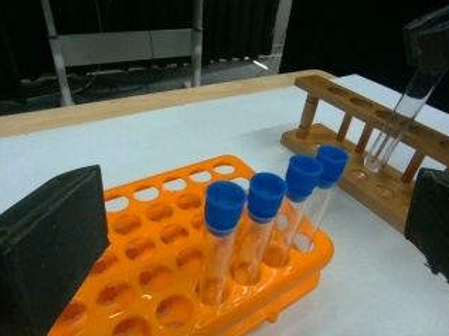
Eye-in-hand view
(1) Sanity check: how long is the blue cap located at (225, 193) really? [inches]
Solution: 0.9 inches, roughly.
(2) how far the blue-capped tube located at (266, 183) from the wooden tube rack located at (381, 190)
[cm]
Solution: About 21.8 centimetres.
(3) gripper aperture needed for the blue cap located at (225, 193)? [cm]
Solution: The blue cap located at (225, 193): about 1.4 centimetres.
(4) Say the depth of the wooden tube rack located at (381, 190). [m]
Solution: The camera is 0.306 metres from the wooden tube rack located at (381, 190).
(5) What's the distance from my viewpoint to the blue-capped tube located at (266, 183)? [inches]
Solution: It's roughly 5.4 inches from the lens.
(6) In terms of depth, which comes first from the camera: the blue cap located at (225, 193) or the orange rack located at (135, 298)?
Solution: The blue cap.
